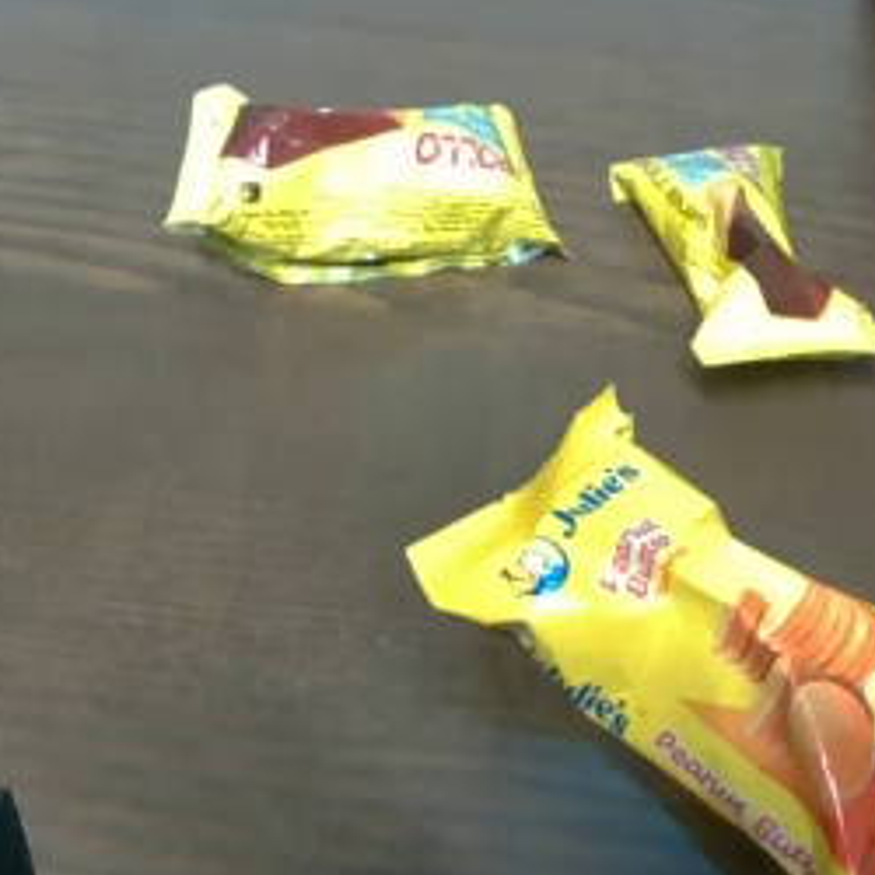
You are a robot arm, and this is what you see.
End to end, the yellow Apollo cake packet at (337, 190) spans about 3.8 inches.
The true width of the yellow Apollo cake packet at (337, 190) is 1.8 inches.
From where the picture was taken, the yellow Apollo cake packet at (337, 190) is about 11.8 inches away.
